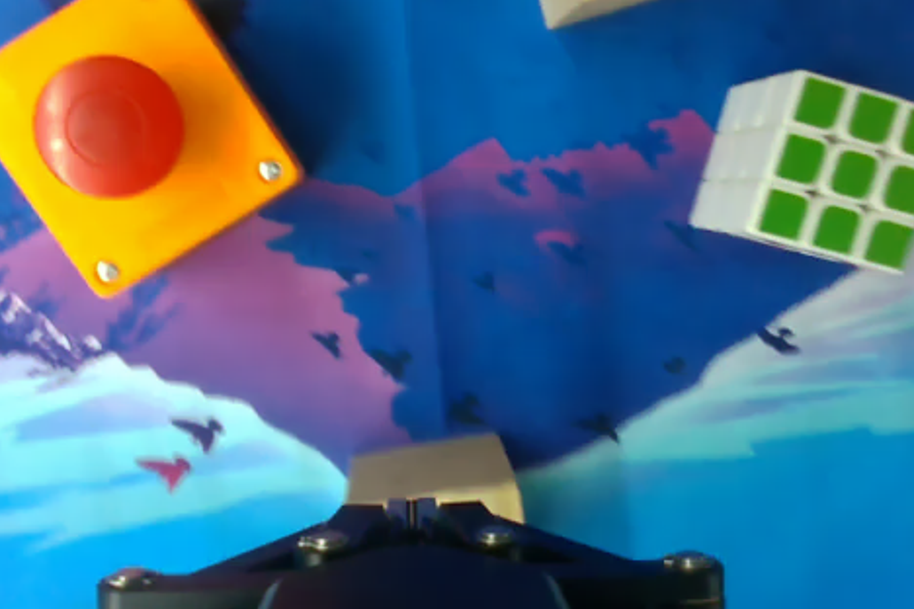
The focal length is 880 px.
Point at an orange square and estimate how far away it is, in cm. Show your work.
Position in the image: (124, 233)
Endpoints: (52, 15), (200, 241)
Apparent size = sqrt((200 - 52)^2 + (241 - 15)^2) = 270 px
Physical size: about 7.8 cm
Distance = focal length * physical size / apparent size = 880 * 7.8 / 270 = 25.4 cm
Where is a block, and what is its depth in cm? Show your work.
Position in the image: (827, 153)
Endpoints: (799, 251), (846, 82)
Apparent size = sqrt((846 - 799)^2 + (251 - 82)^2) = 175 px
Physical size: about 5.6 cm
Distance = focal length * physical size / apparent size = 880 * 5.6 / 175 = 28.2 cm
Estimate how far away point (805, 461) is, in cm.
35.7
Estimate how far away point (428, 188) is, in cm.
33.5
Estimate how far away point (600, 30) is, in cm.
33.2
